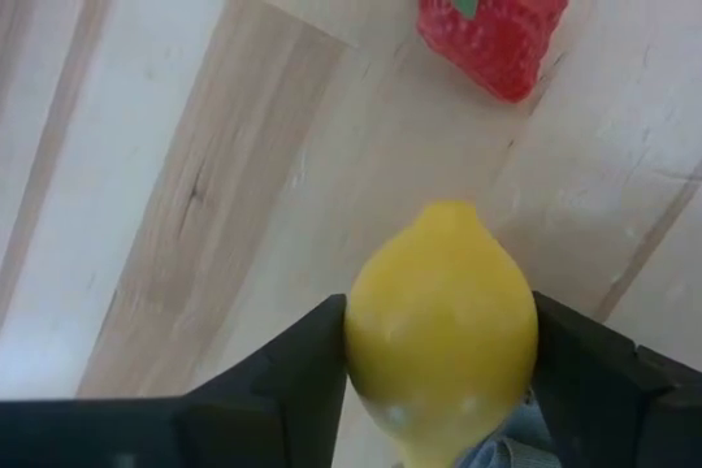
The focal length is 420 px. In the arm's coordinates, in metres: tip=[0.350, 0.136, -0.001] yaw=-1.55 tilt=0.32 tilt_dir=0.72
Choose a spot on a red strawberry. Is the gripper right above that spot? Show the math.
Red strawberry: at (494, 44)
Where the gripper would land: (435, 307)
Offset right in the image: about 0.013 m
Offset up in the image: about 0.062 m
Image right, in the arm's axes = (cos(yaw), sin(yaw)) = (cos(-1.55), sin(-1.55)) = (0.021, -1.000)
Image up, in the arm's axes = (-sin(yaw), cos(yaw)) = (1.000, 0.021)
Move = offset right * image right + offset up * image up = 0.013 * (0.021, -1.000) + 0.062 * (1.000, 0.021) = (0.062, -0.012) m
Target = tip + move = (0.350, 0.136) + (0.062, -0.012) = (0.412, 0.124) m
Length of the move = sqrt(0.062^2 + (-0.012)^2) = 0.063 m
Lined up (within 0.02 m)? 0.063 >= 0.02, so no
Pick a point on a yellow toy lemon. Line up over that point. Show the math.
Yellow toy lemon: at (440, 324)
Where the gripper would land: (435, 307)
Offset right in the image: about 0.004 m
Offset up in the image: about 0.006 m, after correcting for the viewing angle (in raw pixels, the point is below the landing spot)
Image right, in the arm's axes = (cos(yaw), sin(yaw)) = (cos(-1.55), sin(-1.55)) = (0.021, -1.000)
Image up, in the arm's axes = (-sin(yaw), cos(yaw)) = (1.000, 0.021)
Move = offset right * image right + offset up * image up = 0.004 * (0.021, -1.000) + 0.006 * (1.000, 0.021) = (0.006, -0.004) m
Target = tip + move = (0.350, 0.136) + (0.006, -0.004) = (0.356, 0.132) m
Length of the move = sqrt(0.006^2 + (-0.004)^2) = 0.007 m
Lined up already (within 0.02 m)? 0.007 < 0.02, so yes
